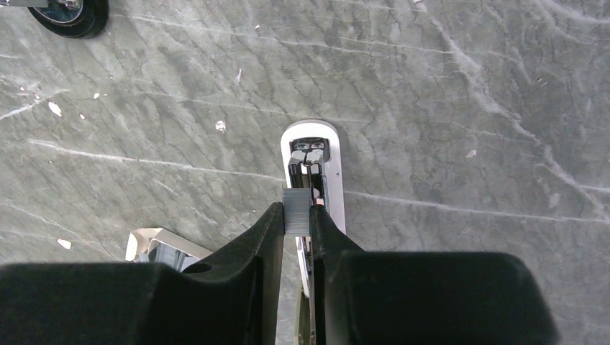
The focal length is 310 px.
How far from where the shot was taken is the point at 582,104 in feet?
0.466

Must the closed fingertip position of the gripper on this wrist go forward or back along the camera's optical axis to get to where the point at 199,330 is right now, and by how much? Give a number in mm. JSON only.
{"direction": "back", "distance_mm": 104}

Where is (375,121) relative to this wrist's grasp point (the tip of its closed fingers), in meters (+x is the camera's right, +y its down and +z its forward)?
(0.038, -0.043, 0.007)

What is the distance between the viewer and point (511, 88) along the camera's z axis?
0.142 m

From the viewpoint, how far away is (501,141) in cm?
15.4

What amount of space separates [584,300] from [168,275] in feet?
0.851

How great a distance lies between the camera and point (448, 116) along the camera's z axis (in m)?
0.151

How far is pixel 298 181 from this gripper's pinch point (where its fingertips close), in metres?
0.016

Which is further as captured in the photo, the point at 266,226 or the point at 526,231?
the point at 526,231

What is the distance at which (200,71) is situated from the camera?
154mm

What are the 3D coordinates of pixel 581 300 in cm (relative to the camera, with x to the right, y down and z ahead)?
(17.3, 8.2, 19.7)

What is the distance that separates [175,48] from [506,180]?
0.594 feet

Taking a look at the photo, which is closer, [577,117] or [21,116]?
[577,117]

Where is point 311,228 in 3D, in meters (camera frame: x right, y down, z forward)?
(0.000, 0.021, 0.112)

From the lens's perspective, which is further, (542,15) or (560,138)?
(560,138)

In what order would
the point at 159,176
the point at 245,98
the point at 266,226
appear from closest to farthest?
the point at 266,226 < the point at 245,98 < the point at 159,176

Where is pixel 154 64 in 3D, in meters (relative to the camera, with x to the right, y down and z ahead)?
(-0.078, -0.053, 0.155)

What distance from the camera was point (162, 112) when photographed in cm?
16.6

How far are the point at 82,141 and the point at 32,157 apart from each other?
1.57 inches

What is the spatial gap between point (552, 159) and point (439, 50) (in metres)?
0.082

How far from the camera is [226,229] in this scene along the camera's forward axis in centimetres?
20.0

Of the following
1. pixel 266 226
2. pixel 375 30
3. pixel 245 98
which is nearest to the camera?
pixel 266 226

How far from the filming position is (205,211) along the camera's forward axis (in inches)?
7.70

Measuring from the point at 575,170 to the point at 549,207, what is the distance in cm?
2.3

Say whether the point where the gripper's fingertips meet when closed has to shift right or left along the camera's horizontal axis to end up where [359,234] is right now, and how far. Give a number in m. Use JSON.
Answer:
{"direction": "right", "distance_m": 0.035}

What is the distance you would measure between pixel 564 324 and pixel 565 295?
0.029 meters

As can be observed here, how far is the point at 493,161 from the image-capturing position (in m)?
0.160
